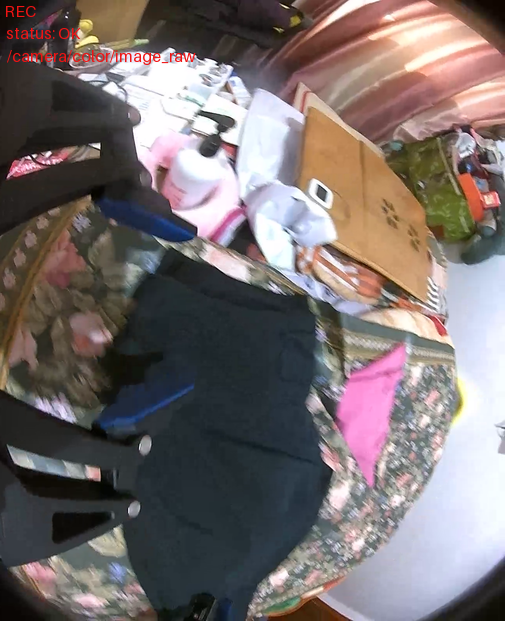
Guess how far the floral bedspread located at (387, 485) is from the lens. 44.0 centimeters
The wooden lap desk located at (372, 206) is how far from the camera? 42.6 centimeters
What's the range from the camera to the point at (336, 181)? 37.6 centimeters
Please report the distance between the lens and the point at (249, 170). 37.9 centimeters
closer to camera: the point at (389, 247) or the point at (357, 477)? the point at (357, 477)
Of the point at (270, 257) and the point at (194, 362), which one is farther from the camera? the point at (270, 257)
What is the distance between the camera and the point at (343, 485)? 28.3 centimeters
